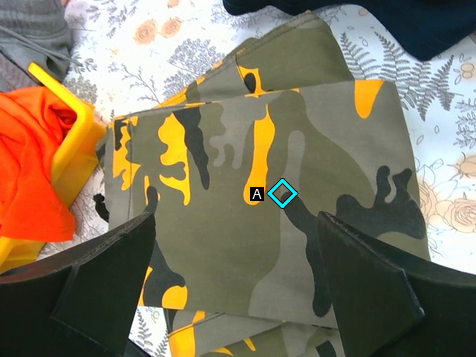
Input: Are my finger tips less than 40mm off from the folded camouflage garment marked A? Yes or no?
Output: no
